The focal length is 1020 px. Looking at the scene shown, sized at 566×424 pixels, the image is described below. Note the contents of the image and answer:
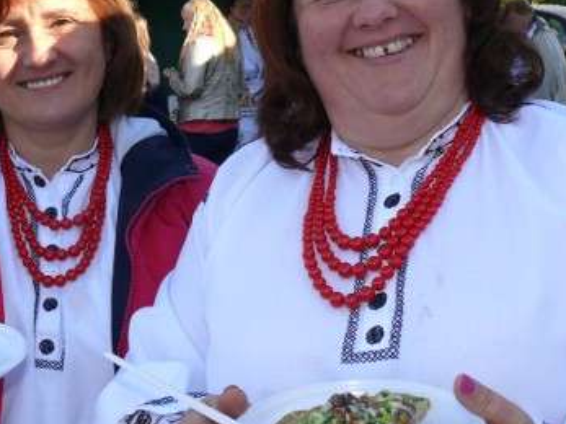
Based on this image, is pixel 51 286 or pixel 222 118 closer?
pixel 51 286

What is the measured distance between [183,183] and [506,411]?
0.91 meters

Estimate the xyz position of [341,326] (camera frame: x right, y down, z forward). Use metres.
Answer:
(0.08, 0.16, 1.47)

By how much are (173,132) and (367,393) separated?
34.1 inches

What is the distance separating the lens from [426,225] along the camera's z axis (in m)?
1.46

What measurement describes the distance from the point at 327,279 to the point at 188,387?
0.28 m

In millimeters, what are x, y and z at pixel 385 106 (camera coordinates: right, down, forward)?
(147, -152, 1500)

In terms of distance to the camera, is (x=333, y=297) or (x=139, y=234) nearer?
(x=333, y=297)

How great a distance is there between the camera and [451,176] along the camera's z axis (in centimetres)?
148

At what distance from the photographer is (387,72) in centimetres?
148

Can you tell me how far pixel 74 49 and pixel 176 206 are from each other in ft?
1.14

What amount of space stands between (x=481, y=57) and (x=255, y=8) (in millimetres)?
366

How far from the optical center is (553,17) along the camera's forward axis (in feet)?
45.5

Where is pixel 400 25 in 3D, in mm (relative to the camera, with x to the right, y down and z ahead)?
(165, -265, 1476)

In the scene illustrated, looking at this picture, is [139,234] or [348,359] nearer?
[348,359]

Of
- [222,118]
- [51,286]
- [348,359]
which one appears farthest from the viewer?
[222,118]

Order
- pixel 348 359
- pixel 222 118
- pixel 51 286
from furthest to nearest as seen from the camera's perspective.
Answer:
pixel 222 118 > pixel 51 286 > pixel 348 359

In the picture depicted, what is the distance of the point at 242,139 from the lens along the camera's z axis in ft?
25.3

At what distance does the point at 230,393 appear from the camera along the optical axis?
1339 millimetres

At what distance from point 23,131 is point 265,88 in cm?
53

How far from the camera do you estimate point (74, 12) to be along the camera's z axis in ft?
6.22

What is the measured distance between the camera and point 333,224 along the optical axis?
153cm

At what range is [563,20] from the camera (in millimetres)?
13761
